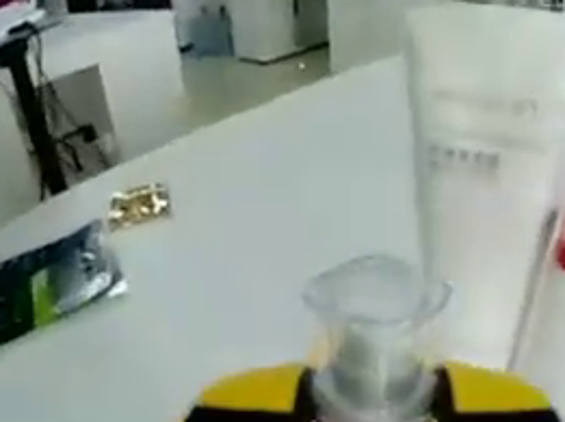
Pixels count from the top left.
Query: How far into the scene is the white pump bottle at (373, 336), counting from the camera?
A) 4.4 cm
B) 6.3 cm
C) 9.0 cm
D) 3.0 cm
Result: C) 9.0 cm
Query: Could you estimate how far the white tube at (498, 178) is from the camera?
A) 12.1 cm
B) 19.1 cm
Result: A) 12.1 cm
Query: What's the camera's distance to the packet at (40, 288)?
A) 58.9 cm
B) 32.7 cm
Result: B) 32.7 cm
